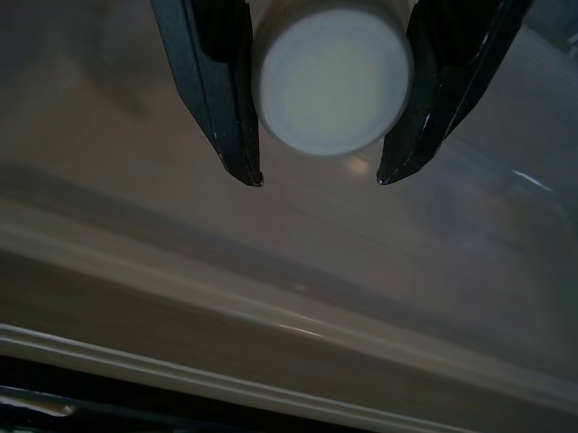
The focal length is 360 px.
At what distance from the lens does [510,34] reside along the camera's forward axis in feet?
0.203

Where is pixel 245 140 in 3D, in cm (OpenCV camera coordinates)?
(-1.0, -1.8, 8.0)

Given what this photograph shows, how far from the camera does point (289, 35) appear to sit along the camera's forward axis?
70 millimetres

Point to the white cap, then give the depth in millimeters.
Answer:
[333, 76], 74 millimeters

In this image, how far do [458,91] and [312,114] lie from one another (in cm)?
3.0

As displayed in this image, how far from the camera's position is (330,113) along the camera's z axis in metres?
0.079

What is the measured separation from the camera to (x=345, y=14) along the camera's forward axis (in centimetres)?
6.7

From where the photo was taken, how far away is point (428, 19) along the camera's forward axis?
6.9cm

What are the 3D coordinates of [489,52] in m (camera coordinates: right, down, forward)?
(0.036, -0.031, 0.064)

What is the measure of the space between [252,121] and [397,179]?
0.134 ft

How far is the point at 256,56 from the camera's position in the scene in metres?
0.074

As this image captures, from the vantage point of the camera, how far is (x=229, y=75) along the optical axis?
6.7 centimetres

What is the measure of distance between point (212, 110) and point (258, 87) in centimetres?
1.1

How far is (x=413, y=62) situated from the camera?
0.242 ft
